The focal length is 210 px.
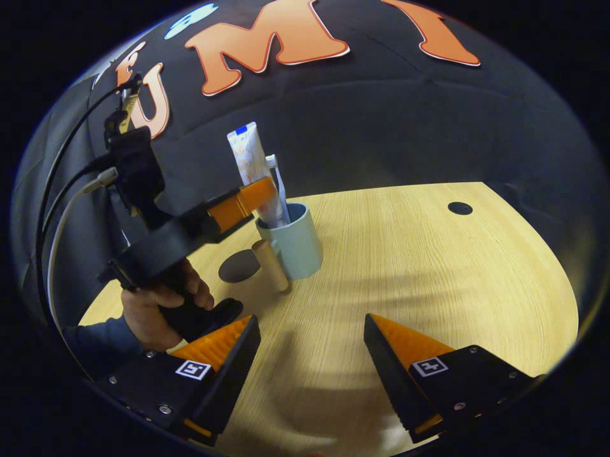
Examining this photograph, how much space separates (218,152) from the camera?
1.620 feet

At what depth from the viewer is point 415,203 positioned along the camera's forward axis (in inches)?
14.59

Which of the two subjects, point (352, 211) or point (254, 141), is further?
point (352, 211)

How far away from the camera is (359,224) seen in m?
0.366

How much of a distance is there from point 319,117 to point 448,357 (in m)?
0.464

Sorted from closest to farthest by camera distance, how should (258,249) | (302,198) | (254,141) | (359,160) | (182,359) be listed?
(182,359)
(254,141)
(258,249)
(359,160)
(302,198)

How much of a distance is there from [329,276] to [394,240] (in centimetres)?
12.0

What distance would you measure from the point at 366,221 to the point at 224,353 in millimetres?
335

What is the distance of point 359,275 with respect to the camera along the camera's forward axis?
25.7 centimetres

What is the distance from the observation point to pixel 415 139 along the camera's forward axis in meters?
0.354

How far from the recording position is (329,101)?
34.1 cm

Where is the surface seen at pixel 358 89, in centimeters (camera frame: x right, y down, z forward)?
(10.5, -31.5, 30.5)

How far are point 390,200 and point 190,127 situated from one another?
565 millimetres

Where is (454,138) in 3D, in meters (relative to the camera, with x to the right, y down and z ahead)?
(0.327, -0.230, 0.313)

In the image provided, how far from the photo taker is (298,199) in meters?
0.548

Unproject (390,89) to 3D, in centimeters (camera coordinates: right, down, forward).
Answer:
(16.7, -31.4, 28.5)

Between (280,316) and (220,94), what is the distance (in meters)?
0.535

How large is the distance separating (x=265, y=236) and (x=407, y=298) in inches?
7.61

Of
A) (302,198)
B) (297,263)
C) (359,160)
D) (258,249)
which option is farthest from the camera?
(302,198)

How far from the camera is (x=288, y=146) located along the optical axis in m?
0.448

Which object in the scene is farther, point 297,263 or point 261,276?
point 261,276

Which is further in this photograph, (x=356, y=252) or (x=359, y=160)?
(x=359, y=160)

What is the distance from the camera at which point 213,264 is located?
0.385 m
